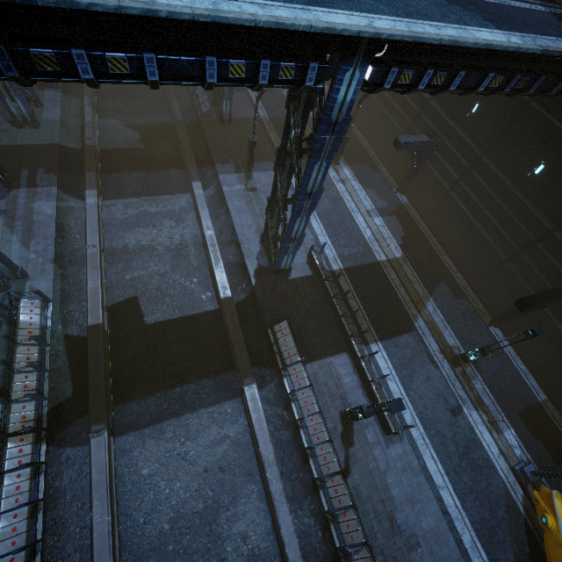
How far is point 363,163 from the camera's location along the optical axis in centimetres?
2455

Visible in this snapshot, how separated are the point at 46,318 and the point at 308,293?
13.3 metres

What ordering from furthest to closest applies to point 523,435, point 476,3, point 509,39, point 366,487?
point 523,435 → point 366,487 → point 476,3 → point 509,39

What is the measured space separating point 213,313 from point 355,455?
10.1 m

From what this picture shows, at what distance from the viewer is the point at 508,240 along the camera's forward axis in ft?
54.4

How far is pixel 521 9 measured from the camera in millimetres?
10883

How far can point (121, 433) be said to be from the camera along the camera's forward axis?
500 inches

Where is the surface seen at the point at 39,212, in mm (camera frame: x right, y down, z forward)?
(-14071, -4009, 16344)

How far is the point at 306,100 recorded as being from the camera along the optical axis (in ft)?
35.9

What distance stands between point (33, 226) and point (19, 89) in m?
9.37

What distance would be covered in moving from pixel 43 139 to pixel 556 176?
30.9 metres

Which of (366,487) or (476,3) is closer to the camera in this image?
(476,3)

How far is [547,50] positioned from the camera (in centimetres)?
859

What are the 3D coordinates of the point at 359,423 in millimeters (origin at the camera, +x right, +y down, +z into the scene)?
(3830, 6955, 13695)

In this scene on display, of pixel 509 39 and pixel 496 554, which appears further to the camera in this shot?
pixel 496 554

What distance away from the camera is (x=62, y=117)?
21.0 metres

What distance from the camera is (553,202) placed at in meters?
14.5

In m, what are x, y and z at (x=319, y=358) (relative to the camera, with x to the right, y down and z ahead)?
(2.04, 4.14, 14.98)

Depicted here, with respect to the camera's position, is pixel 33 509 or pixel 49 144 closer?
pixel 33 509

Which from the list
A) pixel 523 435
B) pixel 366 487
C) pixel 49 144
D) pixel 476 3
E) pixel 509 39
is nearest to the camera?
pixel 509 39

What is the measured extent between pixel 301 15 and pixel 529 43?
7720 mm

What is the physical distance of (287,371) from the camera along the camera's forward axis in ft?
46.4

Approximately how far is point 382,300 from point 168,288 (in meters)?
13.1
